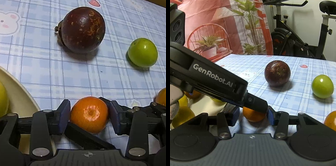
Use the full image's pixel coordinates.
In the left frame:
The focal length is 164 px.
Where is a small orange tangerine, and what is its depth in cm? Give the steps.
Location: (90, 113)
Opposite edges: (74, 104), (106, 122)
Apparent span = √((106 - 74)² + (122 - 104)²) = 37 px
Real span ≈ 3.4 cm
Depth = focal length × real span / apparent span = 164 × 3.4 / 37 = 15.1 cm
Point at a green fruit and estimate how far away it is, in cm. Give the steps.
Location: (143, 52)
Opposite edges: (131, 42), (154, 64)
Apparent span = √((154 - 131)² + (64 - 42)²) = 32 px
Real span ≈ 4.9 cm
Depth = focal length × real span / apparent span = 164 × 4.9 / 32 = 25.1 cm
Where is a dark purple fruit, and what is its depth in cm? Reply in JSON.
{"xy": [83, 30], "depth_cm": 18.0}
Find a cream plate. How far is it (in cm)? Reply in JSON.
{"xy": [20, 90], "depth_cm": 13.8}
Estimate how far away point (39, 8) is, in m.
0.237
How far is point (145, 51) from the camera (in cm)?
23.3
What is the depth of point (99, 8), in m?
0.305
